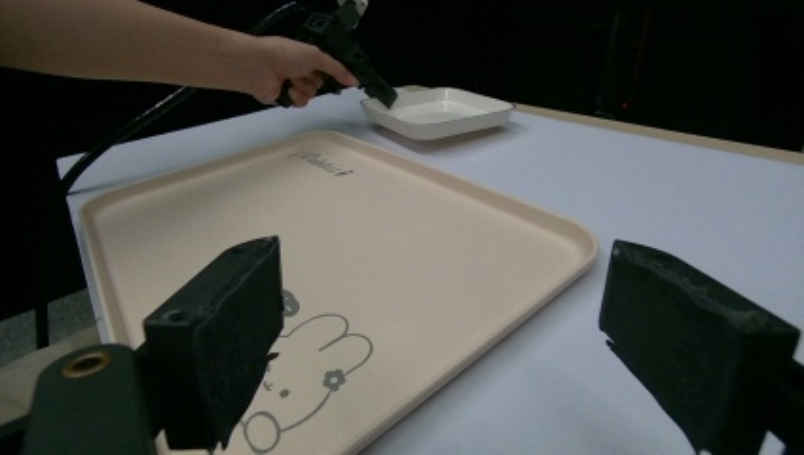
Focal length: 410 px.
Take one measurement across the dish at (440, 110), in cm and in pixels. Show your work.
True size: about 17.9 cm
Opposite edges: (365, 112), (511, 112)
Apparent size = 511 - 365 = 146 px
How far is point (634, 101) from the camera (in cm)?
132.9
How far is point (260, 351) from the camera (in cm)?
8.6
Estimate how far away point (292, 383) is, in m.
0.201
